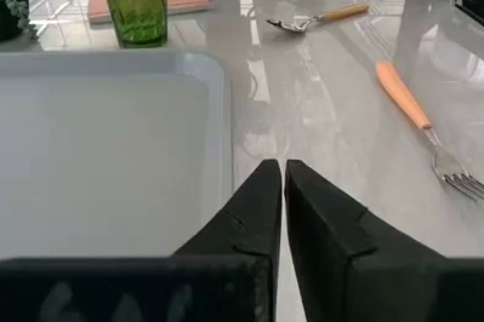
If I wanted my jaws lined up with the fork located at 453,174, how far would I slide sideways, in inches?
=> 5.7 to the right
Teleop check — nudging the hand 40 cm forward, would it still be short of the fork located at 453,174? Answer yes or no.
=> no
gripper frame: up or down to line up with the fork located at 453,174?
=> down
